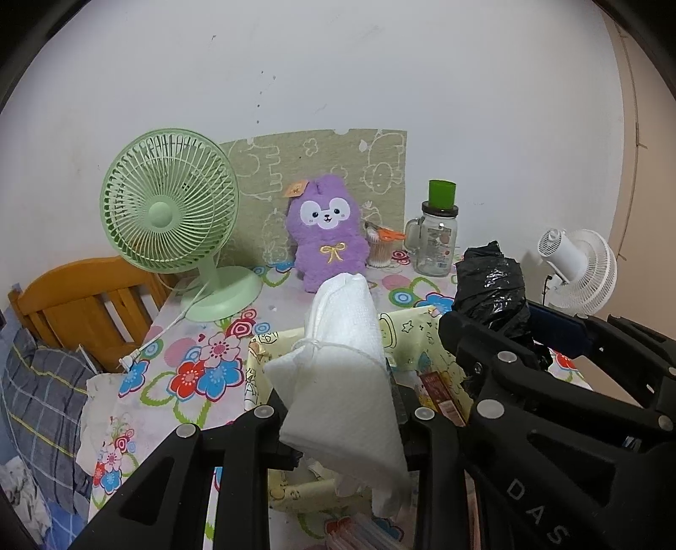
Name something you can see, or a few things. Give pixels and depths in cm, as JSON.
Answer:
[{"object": "pale yellow cartoon-print fabric bin", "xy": [406, 334], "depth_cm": 27.4}]

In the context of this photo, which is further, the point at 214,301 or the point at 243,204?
the point at 243,204

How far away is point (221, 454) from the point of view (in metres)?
0.062

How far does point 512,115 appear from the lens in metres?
0.440

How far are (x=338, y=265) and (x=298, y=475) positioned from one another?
13.28 inches

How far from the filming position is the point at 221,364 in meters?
0.336

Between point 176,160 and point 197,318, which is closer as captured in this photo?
point 176,160

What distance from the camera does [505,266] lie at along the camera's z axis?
4.39 inches

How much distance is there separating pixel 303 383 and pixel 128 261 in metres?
0.396

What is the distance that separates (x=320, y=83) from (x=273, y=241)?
35.9 cm

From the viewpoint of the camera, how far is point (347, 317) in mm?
88

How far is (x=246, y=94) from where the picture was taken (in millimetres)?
367

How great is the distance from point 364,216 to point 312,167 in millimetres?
159

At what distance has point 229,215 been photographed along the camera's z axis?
334mm

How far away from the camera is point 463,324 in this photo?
0.334ft

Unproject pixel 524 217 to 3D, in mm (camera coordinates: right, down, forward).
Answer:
(551, -236, 614)

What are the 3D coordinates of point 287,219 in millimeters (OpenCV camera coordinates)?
(-101, -145, 472)

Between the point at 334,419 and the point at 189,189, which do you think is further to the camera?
the point at 189,189
